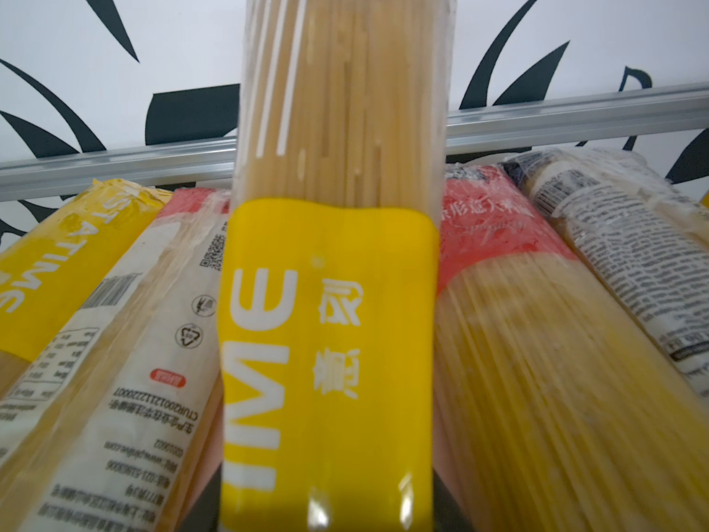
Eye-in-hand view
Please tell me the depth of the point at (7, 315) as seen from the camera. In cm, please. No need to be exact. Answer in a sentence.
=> From where the picture was taken, the point at (7, 315) is about 13 cm away.
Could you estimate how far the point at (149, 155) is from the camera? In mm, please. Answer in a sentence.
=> The point at (149, 155) lies at roughly 312 mm from the camera.
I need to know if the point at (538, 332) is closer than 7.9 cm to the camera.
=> No.
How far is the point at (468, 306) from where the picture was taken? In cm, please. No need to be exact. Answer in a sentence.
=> The distance between the lens and the point at (468, 306) is 13 cm.
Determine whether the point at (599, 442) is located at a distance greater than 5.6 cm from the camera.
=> Yes.
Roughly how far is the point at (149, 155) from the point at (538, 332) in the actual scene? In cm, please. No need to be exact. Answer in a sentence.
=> Between the point at (149, 155) and the point at (538, 332), the distance is 37 cm.
